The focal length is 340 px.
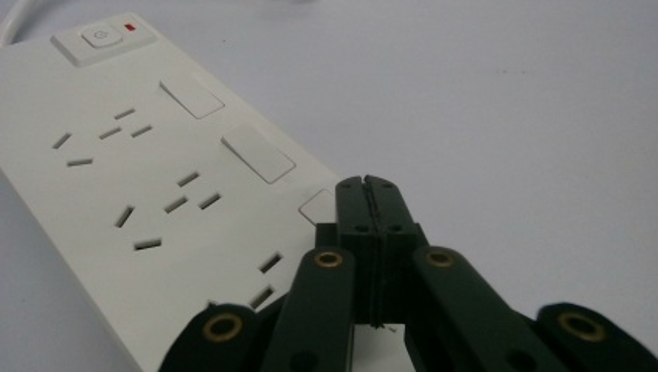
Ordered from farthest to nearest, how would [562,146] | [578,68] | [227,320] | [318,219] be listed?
[578,68] → [562,146] → [318,219] → [227,320]

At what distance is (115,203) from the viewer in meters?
0.112

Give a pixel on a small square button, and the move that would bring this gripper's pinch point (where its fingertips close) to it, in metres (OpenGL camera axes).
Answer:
(318, 208), offset (-0.013, 0.000, -0.007)

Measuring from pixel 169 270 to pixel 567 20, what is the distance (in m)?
0.361

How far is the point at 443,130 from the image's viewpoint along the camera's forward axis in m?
0.188

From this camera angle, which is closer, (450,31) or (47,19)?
(47,19)

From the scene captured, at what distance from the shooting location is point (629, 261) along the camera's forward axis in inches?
5.97

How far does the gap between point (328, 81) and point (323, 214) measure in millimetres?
112

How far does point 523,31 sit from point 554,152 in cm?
13.7

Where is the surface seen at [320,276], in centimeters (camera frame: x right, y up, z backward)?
(-0.2, -1.8, -6.7)

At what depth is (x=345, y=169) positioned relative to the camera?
164 mm

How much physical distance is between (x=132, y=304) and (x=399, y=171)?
12.3 centimetres

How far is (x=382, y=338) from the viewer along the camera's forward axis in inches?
3.41

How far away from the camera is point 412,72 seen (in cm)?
21.9

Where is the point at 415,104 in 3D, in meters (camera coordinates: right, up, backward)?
(0.051, 0.048, -0.199)

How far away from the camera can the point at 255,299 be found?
0.099 m

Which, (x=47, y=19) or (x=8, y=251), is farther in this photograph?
(x=47, y=19)

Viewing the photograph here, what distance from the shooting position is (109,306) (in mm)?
93
